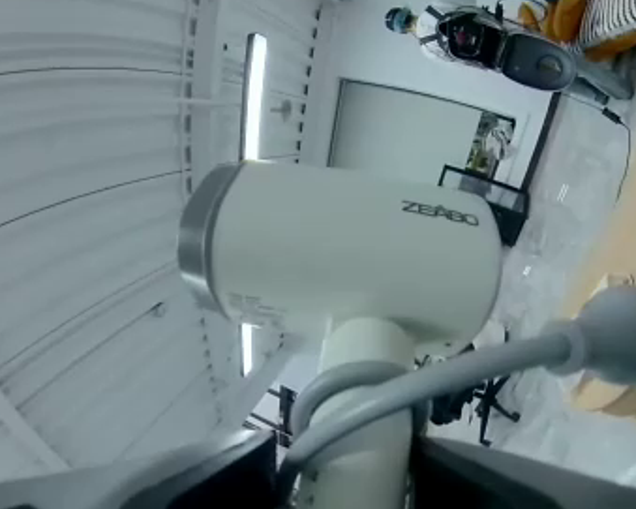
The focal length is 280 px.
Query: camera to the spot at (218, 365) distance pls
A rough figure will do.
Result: 11 ft.
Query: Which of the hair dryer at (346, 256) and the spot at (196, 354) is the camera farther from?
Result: The spot at (196, 354).
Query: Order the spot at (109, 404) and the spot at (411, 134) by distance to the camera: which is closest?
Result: The spot at (109, 404).
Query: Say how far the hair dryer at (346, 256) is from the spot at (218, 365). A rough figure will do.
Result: 12 ft.
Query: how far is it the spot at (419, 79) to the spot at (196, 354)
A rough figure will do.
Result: 13 ft.
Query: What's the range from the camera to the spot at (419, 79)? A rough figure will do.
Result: 10 ft.
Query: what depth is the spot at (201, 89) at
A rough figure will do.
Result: 6 ft.
